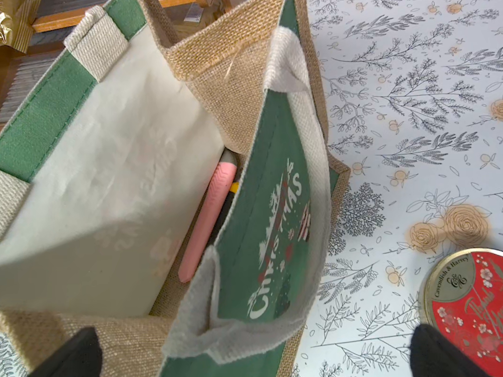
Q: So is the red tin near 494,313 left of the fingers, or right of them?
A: Right
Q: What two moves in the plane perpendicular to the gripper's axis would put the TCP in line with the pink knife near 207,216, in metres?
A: Left: 0.057 m, then down: 0.136 m
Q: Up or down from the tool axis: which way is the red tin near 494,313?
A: Down
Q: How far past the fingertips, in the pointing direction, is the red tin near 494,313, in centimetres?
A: 12.2 cm
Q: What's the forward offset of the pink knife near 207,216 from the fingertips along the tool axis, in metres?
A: 0.254 m
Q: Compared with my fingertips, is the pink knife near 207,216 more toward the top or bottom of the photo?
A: Top
